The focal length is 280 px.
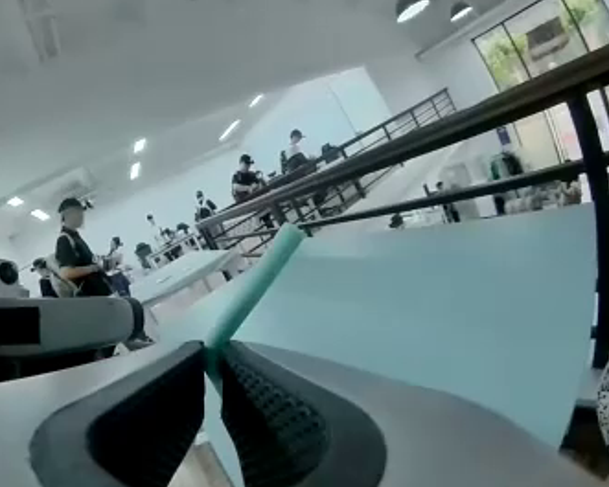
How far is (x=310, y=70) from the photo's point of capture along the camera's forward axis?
420.0 cm

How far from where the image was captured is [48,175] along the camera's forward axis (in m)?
2.009

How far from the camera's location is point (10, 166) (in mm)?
1699

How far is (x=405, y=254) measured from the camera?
0.827m

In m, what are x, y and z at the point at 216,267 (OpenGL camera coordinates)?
(-0.624, -0.183, -1.936)

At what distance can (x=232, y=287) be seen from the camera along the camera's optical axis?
3.845 ft

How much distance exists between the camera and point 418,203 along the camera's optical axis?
103.6 centimetres

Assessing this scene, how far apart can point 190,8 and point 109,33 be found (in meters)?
1.159

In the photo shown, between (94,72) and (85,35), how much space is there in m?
0.481

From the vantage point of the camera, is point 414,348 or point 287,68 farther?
point 287,68

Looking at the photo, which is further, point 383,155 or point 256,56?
point 256,56

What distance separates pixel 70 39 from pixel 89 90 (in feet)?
2.172

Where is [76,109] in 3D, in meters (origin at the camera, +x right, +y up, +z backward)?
(-2.392, 1.451, -2.081)

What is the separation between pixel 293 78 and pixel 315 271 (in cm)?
404.7

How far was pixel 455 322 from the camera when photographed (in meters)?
0.504

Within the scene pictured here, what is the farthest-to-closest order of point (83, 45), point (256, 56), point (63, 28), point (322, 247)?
point (256, 56)
point (83, 45)
point (63, 28)
point (322, 247)

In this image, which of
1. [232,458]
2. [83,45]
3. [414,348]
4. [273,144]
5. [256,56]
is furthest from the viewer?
[273,144]

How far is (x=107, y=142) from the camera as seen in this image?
7.935ft

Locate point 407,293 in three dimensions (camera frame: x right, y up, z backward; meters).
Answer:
(0.237, -0.114, -0.657)

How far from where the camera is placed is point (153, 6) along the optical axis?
7.209ft

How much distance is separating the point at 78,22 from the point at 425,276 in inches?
140.86

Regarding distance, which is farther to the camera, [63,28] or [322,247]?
[63,28]

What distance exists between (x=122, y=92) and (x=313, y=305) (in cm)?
322.4
